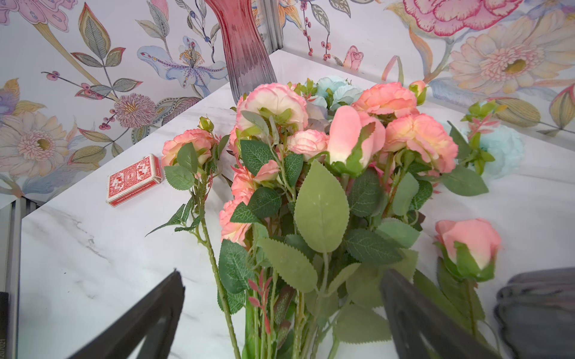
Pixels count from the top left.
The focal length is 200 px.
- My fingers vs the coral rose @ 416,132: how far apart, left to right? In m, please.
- right 0.138 metres
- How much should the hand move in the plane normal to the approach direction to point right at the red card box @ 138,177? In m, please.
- left 0.269 metres; down 0.088 metres
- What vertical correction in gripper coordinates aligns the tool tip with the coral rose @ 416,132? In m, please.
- up 0.030 metres
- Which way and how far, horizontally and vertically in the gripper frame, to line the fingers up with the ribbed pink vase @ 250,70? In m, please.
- left 0.059 metres; up 0.079 metres
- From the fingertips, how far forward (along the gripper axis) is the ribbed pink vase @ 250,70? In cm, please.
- 34.7 centimetres
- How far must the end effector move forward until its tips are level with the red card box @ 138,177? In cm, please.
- 26.8 centimetres
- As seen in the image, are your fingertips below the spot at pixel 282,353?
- no
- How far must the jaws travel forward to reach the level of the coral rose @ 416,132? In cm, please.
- 14.0 centimetres
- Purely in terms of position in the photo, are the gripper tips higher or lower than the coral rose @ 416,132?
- lower
